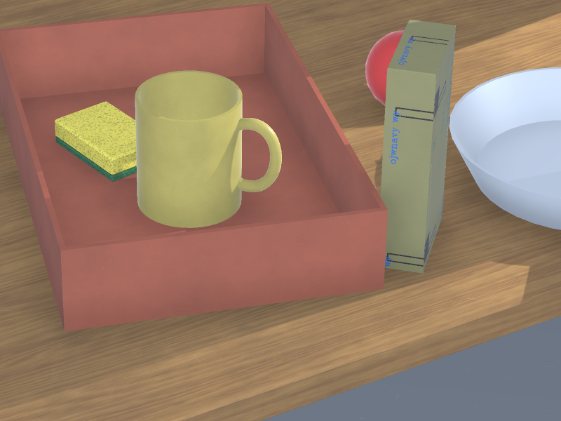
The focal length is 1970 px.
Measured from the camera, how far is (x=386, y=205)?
1589 mm

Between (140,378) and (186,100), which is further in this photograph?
(186,100)

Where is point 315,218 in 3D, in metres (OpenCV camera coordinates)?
(0.027, 0.006, 1.543)

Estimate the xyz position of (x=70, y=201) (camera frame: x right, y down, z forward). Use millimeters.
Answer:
(-180, -8, 1695)

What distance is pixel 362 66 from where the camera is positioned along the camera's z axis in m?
1.922

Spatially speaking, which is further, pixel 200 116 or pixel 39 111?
pixel 39 111

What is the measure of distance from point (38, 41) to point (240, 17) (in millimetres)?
191

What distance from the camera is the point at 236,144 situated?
1650mm

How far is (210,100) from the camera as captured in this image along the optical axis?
5.553 ft

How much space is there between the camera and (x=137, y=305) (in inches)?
60.73

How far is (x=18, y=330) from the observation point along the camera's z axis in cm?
153.8

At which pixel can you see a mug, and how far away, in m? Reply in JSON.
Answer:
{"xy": [194, 152], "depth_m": 1.624}

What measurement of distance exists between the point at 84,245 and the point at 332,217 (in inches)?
7.71

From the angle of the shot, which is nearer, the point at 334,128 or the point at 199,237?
the point at 199,237

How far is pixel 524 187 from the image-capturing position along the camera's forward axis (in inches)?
67.96

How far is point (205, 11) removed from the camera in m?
1.850

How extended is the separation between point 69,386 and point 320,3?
0.690 metres

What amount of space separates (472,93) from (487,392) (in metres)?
1.293
